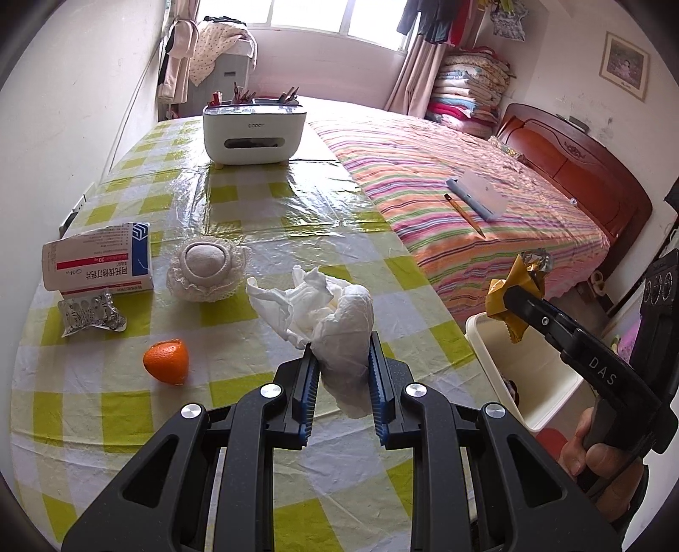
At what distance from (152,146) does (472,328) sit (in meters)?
0.799

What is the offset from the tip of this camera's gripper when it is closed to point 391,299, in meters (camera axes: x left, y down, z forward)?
(-0.057, -0.012, 0.164)

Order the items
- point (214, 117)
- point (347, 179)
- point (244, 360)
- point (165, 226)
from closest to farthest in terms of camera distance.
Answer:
point (244, 360) → point (165, 226) → point (214, 117) → point (347, 179)

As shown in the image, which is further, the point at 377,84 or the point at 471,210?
the point at 377,84

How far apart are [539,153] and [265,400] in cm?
257.8

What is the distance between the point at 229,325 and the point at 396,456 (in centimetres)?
18.8

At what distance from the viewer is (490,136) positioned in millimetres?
2117

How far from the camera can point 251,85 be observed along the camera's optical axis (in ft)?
6.285

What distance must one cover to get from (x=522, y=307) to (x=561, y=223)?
1033 millimetres

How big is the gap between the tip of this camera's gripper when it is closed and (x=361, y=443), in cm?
10.8

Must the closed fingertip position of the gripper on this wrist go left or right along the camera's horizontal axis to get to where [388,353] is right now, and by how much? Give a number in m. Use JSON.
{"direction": "right", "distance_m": 0.047}

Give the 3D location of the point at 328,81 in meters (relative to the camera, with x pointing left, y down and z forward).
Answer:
(0.131, -2.027, 2.126)

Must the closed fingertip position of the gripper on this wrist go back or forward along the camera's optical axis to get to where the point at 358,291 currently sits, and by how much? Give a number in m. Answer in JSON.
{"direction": "back", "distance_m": 0.025}

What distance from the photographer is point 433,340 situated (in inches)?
10.42

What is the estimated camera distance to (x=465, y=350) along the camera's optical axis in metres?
0.261

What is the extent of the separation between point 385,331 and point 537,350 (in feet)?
1.055

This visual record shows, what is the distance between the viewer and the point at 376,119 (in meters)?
1.024

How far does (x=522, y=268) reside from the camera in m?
0.154

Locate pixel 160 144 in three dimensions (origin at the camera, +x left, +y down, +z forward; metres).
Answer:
(0.483, -0.361, 0.508)

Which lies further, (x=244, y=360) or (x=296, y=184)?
(x=296, y=184)

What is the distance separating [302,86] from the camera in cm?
209.6

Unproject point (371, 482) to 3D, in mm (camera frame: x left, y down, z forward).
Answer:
(-23, 156, 155)

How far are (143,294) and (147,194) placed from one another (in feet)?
0.790

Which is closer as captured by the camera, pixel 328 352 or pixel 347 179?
pixel 328 352

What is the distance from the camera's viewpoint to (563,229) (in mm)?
741

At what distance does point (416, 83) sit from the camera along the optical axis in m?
2.142

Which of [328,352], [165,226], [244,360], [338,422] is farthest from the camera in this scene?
[165,226]
